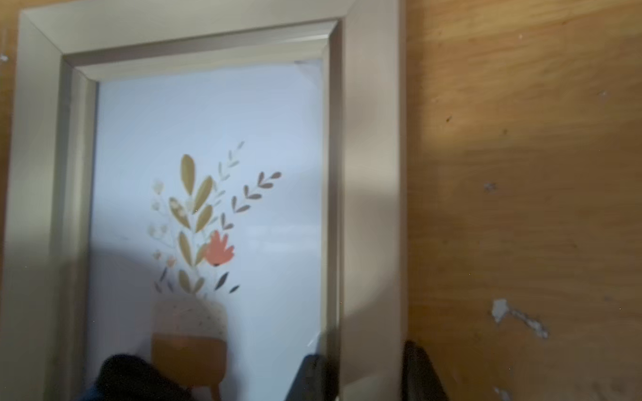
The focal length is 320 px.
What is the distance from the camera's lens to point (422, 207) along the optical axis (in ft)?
0.321

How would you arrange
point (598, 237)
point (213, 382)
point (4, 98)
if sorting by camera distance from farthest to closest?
point (4, 98) > point (213, 382) > point (598, 237)

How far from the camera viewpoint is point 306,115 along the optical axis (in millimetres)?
104

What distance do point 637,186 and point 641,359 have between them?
43 mm

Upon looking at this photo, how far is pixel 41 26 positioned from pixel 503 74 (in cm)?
16.3

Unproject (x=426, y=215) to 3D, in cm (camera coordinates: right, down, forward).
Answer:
(3.3, 0.4, 9.7)

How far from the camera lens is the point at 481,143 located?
93 millimetres

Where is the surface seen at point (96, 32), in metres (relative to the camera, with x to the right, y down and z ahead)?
(-0.079, -0.056, 0.118)

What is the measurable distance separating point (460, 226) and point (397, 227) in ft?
0.077

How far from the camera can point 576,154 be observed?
0.279 ft

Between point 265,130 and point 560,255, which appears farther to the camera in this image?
point 265,130

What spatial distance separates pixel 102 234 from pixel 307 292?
0.080m

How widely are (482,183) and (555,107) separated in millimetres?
29

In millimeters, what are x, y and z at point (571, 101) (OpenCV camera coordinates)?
(73, -27, 86)

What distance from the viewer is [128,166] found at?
4.81 inches

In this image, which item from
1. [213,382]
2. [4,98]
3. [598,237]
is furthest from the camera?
[4,98]

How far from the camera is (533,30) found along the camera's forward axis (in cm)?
9.0

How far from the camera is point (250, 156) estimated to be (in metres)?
0.109

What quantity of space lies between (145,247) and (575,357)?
13.9 centimetres

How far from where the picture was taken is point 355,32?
0.302ft

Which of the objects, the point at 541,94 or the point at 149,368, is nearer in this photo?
the point at 541,94

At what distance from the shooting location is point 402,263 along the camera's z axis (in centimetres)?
8.6

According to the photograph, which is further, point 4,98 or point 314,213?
point 4,98
